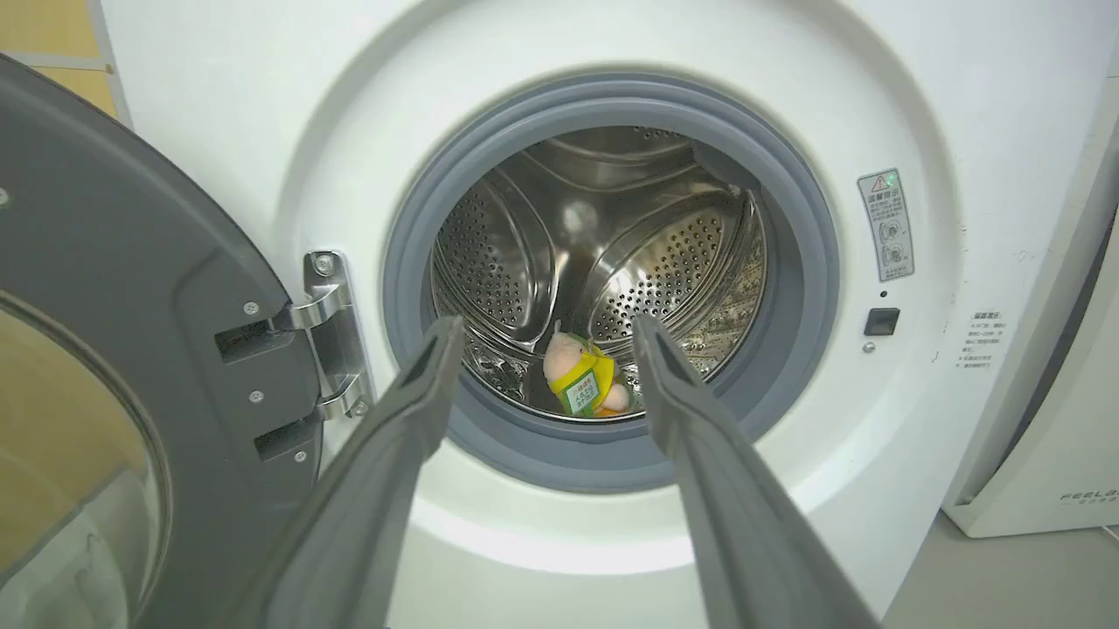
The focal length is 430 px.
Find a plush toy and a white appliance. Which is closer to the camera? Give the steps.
Plush toy: pixel (580, 369), depth ≈ 50.9 cm
White appliance: pixel (899, 114), depth ≈ 26.0 cm
Compare the depths: 26.0 < 50.9
Closer to the camera: white appliance
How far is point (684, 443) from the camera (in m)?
0.071
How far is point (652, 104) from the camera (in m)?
0.263
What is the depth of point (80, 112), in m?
0.191
